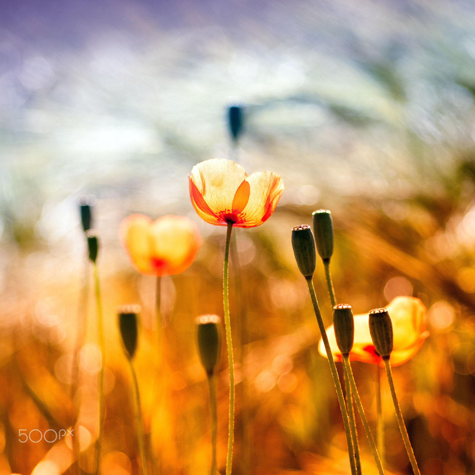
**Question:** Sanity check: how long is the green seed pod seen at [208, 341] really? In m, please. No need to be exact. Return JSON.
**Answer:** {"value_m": 0.02}

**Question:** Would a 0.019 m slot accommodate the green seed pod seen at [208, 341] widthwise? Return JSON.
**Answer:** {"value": true}

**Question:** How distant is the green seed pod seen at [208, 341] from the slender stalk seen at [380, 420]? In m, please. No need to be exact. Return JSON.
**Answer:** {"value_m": 0.06}

